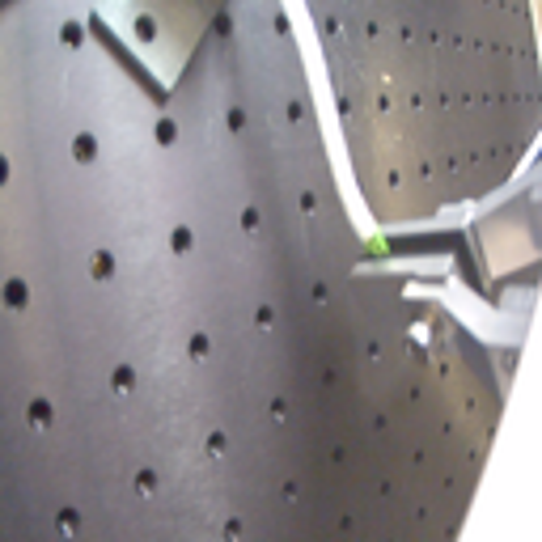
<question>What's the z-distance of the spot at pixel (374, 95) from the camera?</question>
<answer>180 mm</answer>
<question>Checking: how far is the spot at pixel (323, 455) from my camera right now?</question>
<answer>166 mm</answer>
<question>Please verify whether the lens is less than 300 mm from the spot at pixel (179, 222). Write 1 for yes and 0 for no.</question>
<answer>1</answer>
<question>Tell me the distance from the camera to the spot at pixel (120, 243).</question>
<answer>120 mm</answer>
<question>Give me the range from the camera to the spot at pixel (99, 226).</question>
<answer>116 mm</answer>
